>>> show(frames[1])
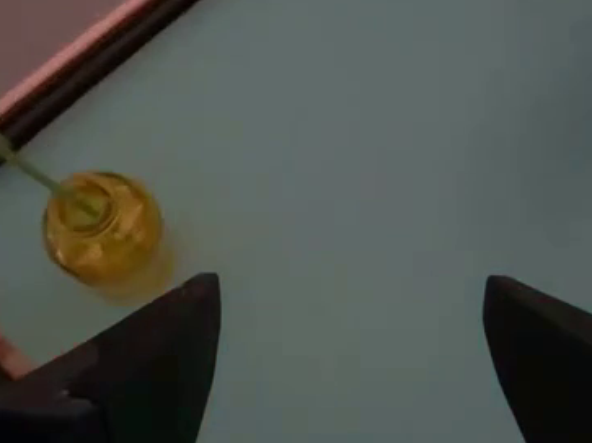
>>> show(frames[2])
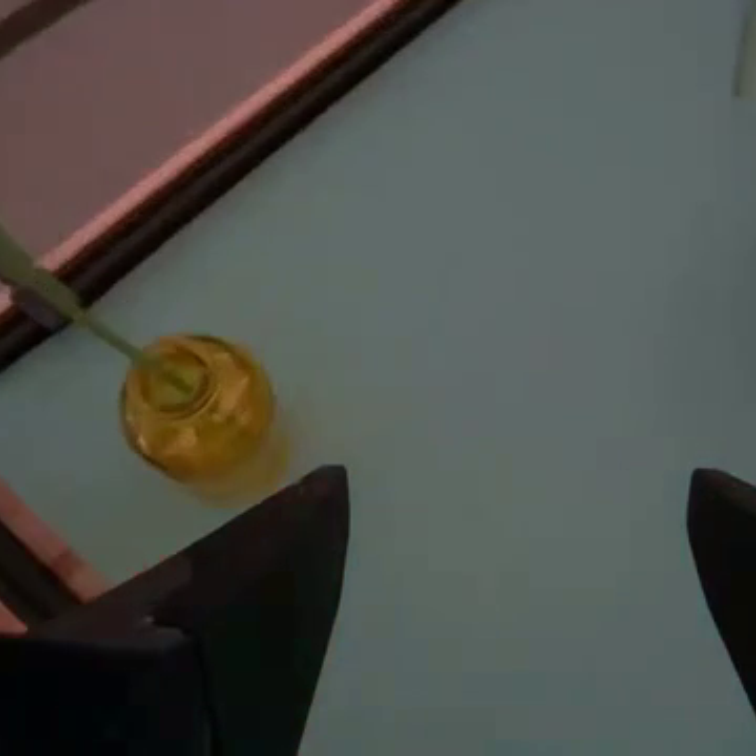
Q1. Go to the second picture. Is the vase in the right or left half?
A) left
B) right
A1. A)

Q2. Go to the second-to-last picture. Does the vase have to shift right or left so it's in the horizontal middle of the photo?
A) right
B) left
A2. A)

